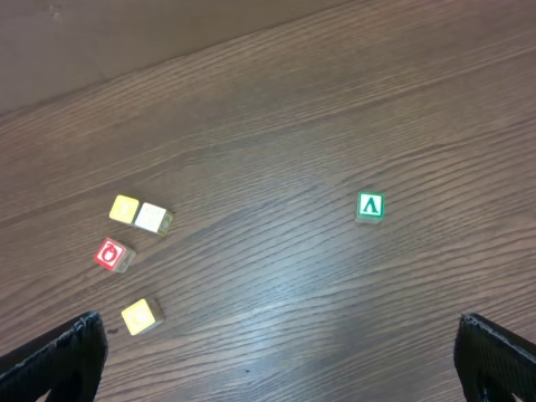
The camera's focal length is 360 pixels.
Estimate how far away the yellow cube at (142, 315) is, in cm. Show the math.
Physical size ≈ 3.2 cm
Edge pixels: (136, 303), (149, 329)
Size in the image = √((149 - 136)² + (329 - 303)²) = 29 px
Distance = focal length × physical size / size in the image = 360 × 3.2 / 29 = 39.7 cm
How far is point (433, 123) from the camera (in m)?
0.47
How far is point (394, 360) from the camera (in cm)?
39.5
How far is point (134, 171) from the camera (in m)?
0.48
